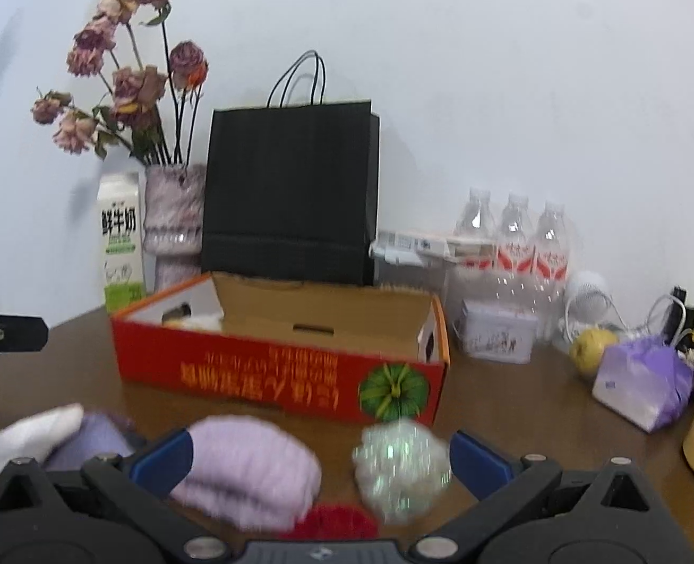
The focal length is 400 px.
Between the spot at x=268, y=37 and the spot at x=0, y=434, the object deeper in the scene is the spot at x=268, y=37.
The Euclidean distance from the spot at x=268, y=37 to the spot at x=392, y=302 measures 52.2 cm.
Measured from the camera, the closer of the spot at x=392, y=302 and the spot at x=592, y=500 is the spot at x=592, y=500.
